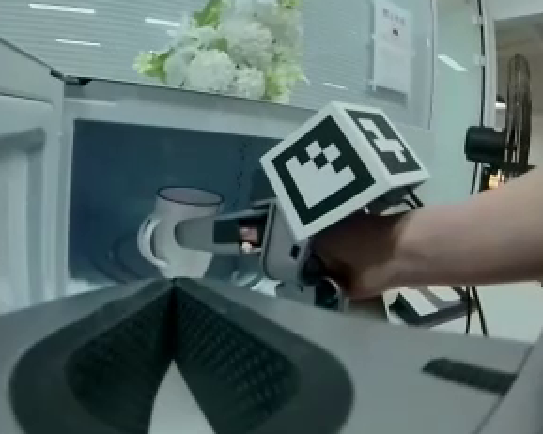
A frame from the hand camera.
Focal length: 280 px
farthest of pixel 4,76 and pixel 271,87: Pixel 271,87
pixel 141,263 z-depth: 33 cm
depth at pixel 335,179: 18 cm
pixel 213,346 → pixel 288,333 length: 3 cm
real distance pixel 271,87 to pixel 4,76: 24 cm
point-to-point distance pixel 284,106–pixel 335,179: 12 cm
